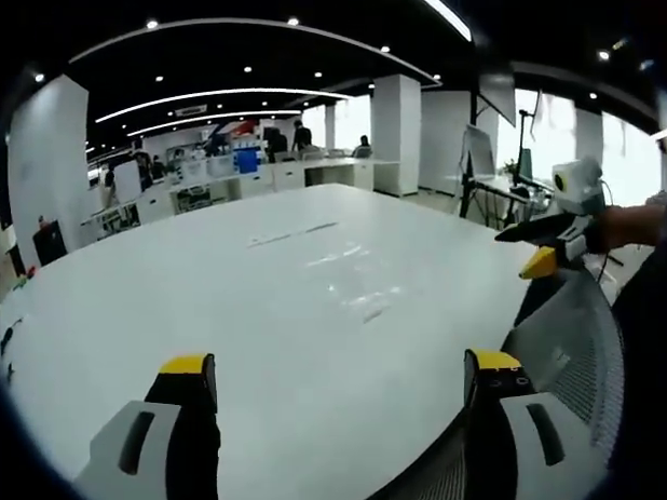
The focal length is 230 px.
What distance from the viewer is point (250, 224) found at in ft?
2.518

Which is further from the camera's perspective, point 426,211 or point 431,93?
point 431,93

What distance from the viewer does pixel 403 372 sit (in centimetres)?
25.4

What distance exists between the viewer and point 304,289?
42.2 centimetres

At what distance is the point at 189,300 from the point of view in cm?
37.7

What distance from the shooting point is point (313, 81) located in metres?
4.454

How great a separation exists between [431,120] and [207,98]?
541.4 cm

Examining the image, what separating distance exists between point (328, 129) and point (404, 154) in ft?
8.843

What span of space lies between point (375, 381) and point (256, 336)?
0.182m

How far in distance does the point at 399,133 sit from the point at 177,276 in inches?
178.86

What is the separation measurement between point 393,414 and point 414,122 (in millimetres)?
5050

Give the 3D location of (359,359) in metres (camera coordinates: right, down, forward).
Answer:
(0.035, 0.145, 0.278)

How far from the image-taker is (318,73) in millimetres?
4022

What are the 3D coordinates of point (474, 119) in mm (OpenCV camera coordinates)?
(653, -610, 787)

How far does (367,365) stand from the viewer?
0.268 metres

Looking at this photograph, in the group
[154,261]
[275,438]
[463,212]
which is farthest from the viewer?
[463,212]

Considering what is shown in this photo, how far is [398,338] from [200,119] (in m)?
6.856

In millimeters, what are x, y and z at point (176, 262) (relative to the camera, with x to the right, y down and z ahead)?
(-423, 34, 511)

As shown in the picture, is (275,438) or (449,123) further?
(449,123)

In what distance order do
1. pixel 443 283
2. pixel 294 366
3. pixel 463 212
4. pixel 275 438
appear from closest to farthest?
pixel 275 438
pixel 294 366
pixel 443 283
pixel 463 212

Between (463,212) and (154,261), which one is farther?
(463,212)

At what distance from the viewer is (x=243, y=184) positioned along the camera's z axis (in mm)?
2309

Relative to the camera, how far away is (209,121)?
198.03 inches
